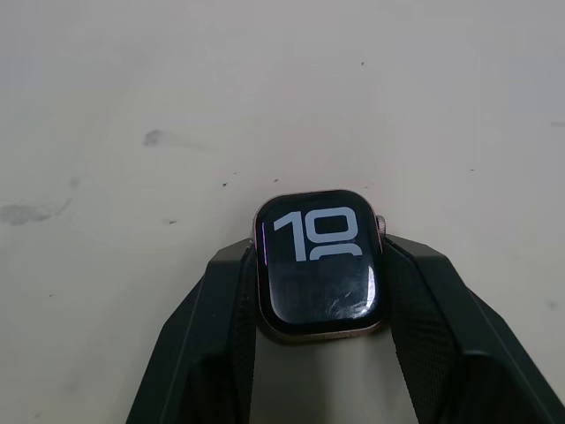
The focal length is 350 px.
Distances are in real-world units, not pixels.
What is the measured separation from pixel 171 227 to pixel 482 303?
92 mm

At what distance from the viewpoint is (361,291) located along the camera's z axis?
0.292ft

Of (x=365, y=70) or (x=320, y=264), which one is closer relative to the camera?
(x=320, y=264)

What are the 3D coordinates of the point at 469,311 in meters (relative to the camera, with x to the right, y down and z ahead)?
(0.034, 0.018, 0.063)

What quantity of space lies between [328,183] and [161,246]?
0.061 metres

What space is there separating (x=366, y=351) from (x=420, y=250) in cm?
3.5

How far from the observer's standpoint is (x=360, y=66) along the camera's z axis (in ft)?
0.477

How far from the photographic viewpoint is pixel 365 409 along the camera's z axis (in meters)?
0.091

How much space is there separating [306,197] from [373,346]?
0.047m

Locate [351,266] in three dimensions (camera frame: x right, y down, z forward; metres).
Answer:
(0.017, 0.014, 0.091)

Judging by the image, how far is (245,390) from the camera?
70 millimetres

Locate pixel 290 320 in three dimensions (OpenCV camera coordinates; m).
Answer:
(0.001, 0.027, 0.087)

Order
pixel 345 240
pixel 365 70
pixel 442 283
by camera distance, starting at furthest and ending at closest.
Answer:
pixel 365 70 > pixel 345 240 > pixel 442 283

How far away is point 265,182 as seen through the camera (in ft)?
0.406

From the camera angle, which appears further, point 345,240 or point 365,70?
point 365,70

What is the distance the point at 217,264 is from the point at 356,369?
0.165ft

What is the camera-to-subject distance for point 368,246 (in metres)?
0.092

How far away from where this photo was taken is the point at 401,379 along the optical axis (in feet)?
0.311

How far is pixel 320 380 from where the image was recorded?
9.5cm

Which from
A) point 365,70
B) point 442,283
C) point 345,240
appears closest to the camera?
point 442,283

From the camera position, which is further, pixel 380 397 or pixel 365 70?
pixel 365 70

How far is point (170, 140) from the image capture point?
130 millimetres
